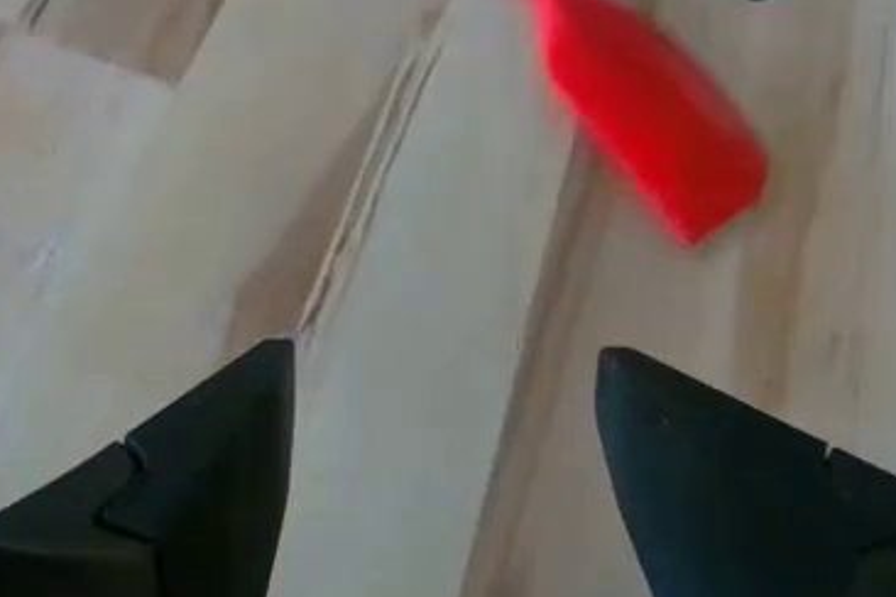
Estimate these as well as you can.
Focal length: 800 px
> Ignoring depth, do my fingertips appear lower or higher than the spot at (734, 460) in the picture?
higher
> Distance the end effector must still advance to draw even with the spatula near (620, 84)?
approx. 0.095 m
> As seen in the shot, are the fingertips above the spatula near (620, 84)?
no
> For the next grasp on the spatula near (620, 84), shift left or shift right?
right
